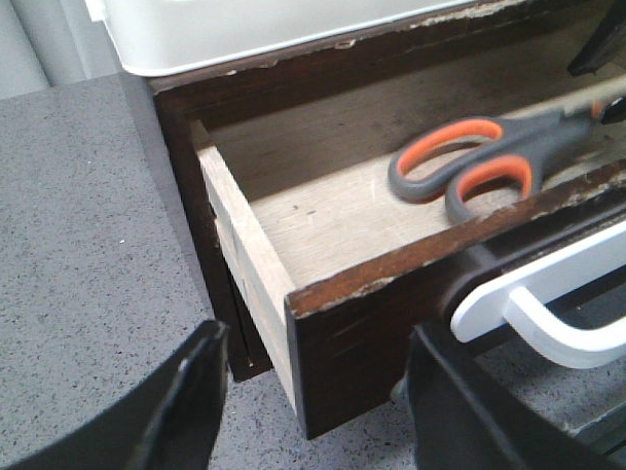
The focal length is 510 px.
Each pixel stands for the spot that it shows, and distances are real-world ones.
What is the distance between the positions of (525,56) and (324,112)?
0.162 metres

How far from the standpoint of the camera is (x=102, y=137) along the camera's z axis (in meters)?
0.555

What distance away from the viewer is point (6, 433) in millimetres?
319

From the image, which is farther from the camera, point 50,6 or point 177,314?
point 50,6

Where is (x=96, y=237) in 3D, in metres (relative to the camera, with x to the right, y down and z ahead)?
(-0.187, 0.001, 0.442)

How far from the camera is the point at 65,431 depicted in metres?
0.319

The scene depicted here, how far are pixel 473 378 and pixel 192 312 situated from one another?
0.313m

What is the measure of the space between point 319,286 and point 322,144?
17.8cm

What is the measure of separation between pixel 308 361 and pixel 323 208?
0.440 ft

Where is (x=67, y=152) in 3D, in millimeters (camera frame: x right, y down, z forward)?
(-258, -87, 537)

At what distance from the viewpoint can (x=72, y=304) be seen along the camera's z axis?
0.389 meters

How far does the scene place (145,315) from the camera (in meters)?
0.378

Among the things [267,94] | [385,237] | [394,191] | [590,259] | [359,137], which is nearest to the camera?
[590,259]

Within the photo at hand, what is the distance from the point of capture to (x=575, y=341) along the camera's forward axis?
15.8cm

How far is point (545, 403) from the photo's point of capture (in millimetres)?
304

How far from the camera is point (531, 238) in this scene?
0.537 feet

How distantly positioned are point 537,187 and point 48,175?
455 mm

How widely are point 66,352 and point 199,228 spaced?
0.616 feet

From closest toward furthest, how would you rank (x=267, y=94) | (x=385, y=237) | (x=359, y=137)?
(x=267, y=94), (x=385, y=237), (x=359, y=137)

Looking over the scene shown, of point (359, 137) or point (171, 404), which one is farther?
point (359, 137)

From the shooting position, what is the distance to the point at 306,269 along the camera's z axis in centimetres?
24.8

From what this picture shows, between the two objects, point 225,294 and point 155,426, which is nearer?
point 155,426

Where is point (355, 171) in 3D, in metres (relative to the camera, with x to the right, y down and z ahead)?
(0.025, -0.037, 0.295)
